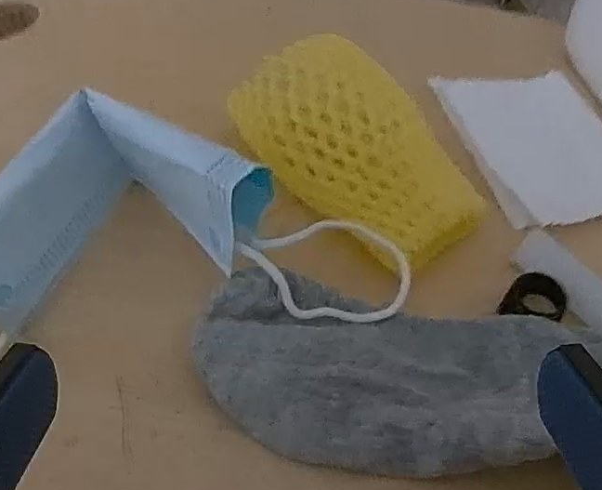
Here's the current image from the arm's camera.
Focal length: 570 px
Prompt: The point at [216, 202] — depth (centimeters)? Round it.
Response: 18 centimetres

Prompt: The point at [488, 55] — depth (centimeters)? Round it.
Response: 35 centimetres

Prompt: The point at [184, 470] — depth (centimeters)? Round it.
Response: 16 centimetres

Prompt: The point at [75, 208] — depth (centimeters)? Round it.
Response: 20 centimetres

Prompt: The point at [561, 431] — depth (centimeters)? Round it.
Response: 10 centimetres

